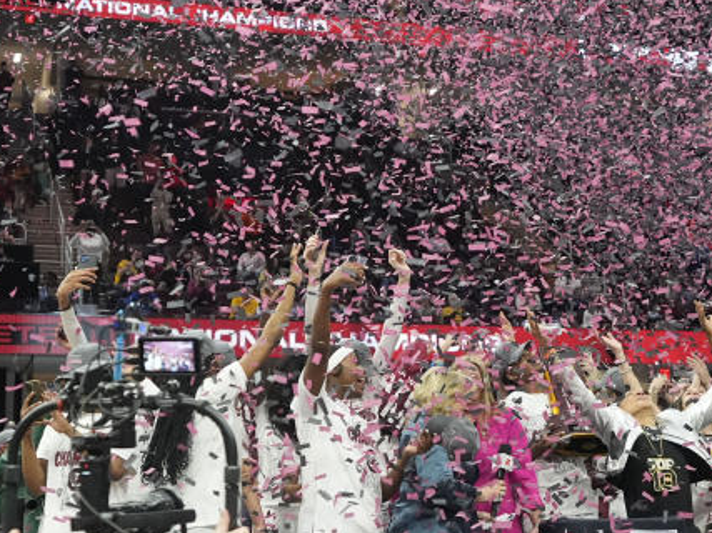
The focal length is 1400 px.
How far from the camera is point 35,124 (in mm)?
18955

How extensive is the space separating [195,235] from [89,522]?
14748mm

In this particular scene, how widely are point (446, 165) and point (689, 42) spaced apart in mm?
4585

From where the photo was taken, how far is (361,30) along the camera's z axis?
1869 cm

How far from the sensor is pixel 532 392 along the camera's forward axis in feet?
22.5

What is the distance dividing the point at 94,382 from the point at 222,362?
5.74 ft

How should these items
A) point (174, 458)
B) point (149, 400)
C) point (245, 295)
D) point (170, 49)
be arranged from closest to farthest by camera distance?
point (149, 400) → point (174, 458) → point (245, 295) → point (170, 49)

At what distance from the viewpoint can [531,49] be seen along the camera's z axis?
16316 mm

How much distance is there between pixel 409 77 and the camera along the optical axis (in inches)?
775

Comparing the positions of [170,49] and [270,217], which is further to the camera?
[170,49]

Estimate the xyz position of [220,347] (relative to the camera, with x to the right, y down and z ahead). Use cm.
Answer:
(-52, 32, 555)

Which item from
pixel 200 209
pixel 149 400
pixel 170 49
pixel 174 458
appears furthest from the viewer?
pixel 170 49

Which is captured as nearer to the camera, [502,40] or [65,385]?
[65,385]

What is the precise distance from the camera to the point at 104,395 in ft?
12.2

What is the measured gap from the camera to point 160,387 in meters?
4.30

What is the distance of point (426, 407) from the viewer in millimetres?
5894

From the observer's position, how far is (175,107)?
68.1 feet

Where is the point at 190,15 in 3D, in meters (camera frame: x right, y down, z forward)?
(-2.36, -3.61, 20.32)

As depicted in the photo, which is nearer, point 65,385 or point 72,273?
point 65,385

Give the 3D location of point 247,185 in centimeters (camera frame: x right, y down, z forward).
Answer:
(-143, -108, 1876)

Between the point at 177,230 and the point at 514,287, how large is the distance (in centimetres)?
541

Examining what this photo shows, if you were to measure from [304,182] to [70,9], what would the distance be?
4.01 metres

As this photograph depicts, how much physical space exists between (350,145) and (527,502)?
41.3 feet
